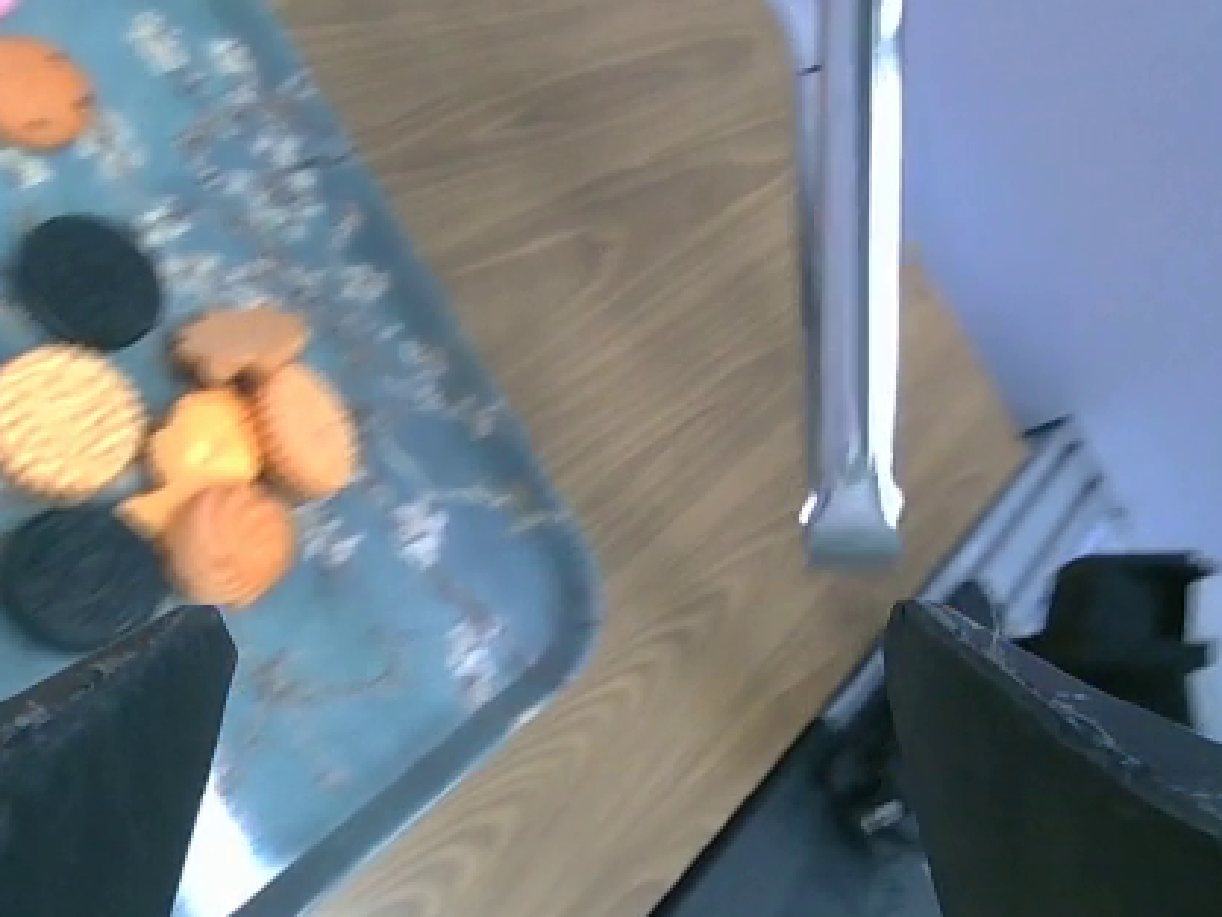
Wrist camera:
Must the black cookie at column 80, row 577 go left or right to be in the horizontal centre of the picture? right
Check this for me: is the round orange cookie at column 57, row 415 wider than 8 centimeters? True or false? false
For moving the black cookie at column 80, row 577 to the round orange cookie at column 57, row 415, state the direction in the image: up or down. up
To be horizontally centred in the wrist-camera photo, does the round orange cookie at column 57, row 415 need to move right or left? right
